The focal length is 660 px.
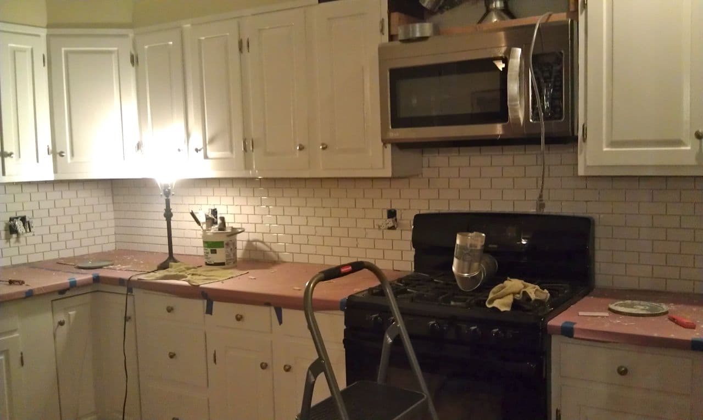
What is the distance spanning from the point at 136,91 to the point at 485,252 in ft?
7.30

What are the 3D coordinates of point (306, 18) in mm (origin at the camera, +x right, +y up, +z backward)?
(-215, 917, -3182)

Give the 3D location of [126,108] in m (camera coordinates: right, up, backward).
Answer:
(-1.31, 0.59, -3.87)

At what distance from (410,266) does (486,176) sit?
597 millimetres

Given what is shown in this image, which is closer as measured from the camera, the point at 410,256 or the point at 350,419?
the point at 350,419

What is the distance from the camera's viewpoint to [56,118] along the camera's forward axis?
3789 millimetres

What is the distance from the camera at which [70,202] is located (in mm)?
4188

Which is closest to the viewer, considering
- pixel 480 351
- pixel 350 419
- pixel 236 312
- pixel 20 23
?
pixel 350 419

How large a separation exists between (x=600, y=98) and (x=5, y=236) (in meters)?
3.29

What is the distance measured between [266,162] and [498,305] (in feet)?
4.94

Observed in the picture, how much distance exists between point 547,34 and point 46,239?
10.3 feet

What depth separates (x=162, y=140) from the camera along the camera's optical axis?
3764 millimetres

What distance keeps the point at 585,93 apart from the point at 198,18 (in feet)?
6.75

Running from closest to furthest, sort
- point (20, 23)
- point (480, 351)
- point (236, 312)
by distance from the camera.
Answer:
point (480, 351), point (236, 312), point (20, 23)

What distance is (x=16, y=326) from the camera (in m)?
3.27

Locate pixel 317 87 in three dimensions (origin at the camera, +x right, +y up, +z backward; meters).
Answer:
(-0.16, 0.59, -3.18)

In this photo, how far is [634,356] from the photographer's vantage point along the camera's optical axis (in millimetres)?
2180

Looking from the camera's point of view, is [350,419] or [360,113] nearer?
[350,419]

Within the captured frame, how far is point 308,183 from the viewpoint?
360 cm

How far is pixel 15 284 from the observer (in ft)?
11.0

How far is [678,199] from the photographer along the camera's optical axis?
267 centimetres

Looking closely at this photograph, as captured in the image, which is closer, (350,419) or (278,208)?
(350,419)

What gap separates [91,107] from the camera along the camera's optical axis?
3846 millimetres
